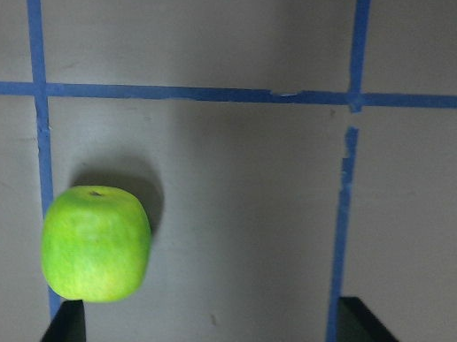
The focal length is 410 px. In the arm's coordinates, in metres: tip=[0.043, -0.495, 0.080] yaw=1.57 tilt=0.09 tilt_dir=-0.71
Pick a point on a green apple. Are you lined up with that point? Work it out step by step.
Green apple: pixel (96, 245)
Where the gripper would land: (205, 210)
Error right in the picture ≈ -0.069 m
Error up in the picture ≈ -0.013 m
Picture right, in the arm's axes = (cos(yaw), sin(yaw)) = (cos(1.57), sin(1.57)) = (0.001, 1.000)
Picture up, in the arm's axes = (-sin(yaw), cos(yaw)) = (-1.000, 0.001)
Move = error right × picture right + error up × picture up = -0.069 × (0.001, 1.000) + (-0.013) × (-1.000, 0.001) = (0.013, -0.069) m
Goal = tip + move = (0.043, -0.495) + (0.013, -0.069) = (0.056, -0.564) m
Distance to move = √(0.013² + (-0.069)²) = 0.070 m
Lined up (within 0.02 m)? 0.070 ≥ 0.02, so no
